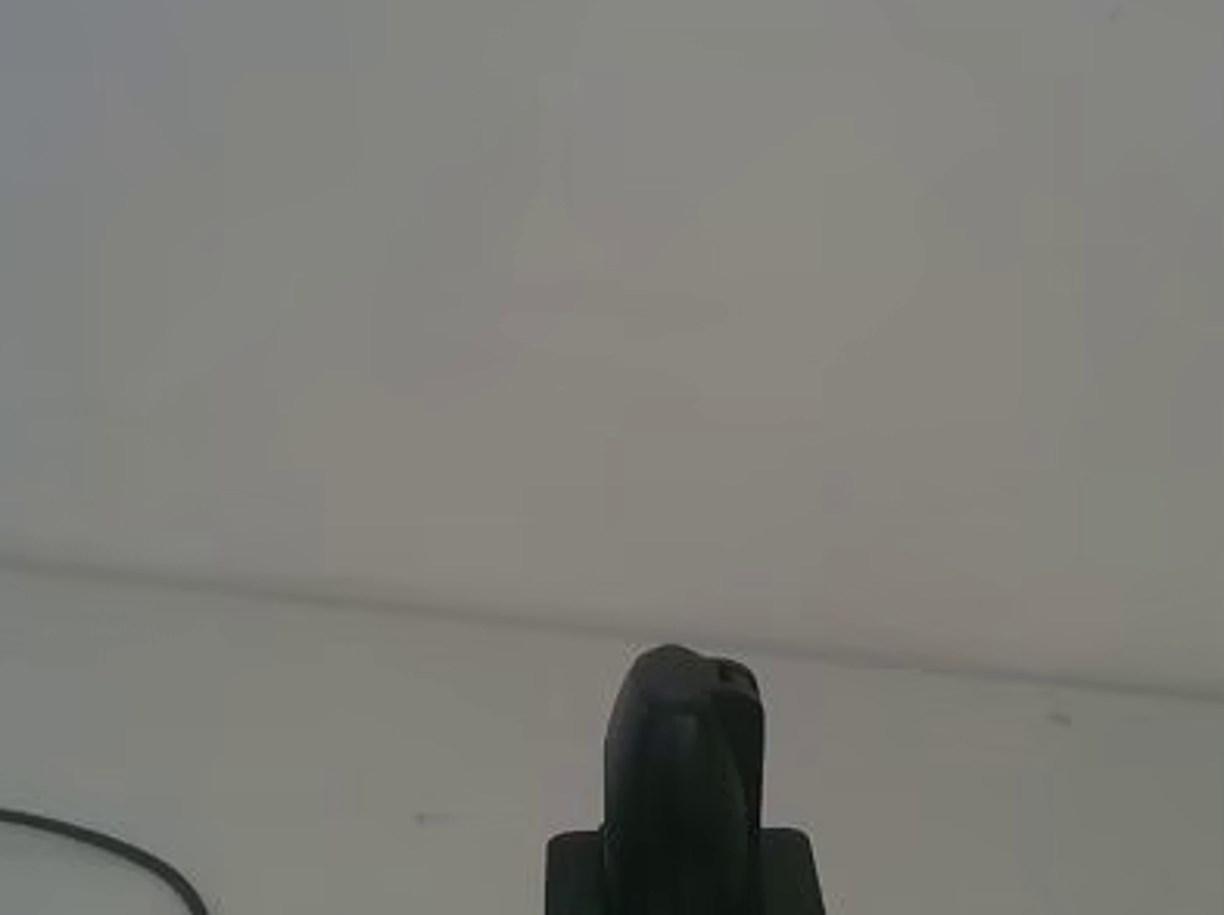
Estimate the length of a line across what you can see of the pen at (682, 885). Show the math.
Physical size: about 1.9 cm
Edges: (604, 884), (760, 887)
Apparent size = sqrt((760 - 604)^2 + (887 - 884)^2) = 156 px
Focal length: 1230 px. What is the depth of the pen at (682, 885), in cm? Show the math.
Depth = focal length * physical size / apparent size = 1230 * 1.9 / 156 = 15.0 cm
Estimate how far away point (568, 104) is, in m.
0.483
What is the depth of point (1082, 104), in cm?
45.4
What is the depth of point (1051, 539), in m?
0.529
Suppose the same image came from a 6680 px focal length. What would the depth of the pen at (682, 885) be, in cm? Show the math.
Depth = focal length * physical size / apparent size = 6680 * 1.9 / 156 = 81.4 cm
